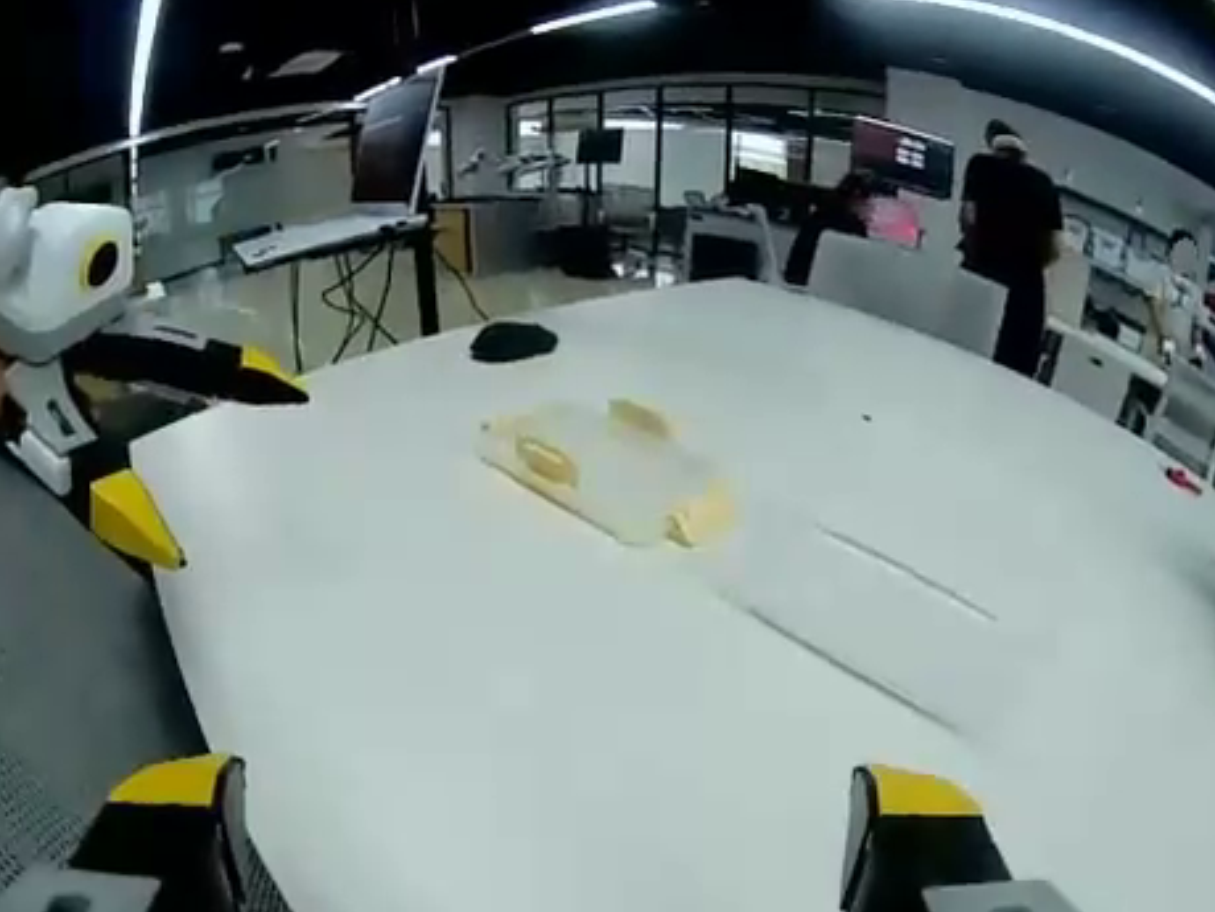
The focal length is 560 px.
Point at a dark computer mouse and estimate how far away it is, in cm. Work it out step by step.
Location: (508, 339)
Edges: (474, 341), (555, 341)
Span in the image = 555 - 474 = 81 px
Actual span ≈ 9.5 cm
Depth = focal length · actual span / span in the image = 560 · 9.5 / 81 = 65.7 cm
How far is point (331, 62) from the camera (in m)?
4.168
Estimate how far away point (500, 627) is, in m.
0.276
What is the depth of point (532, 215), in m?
4.818
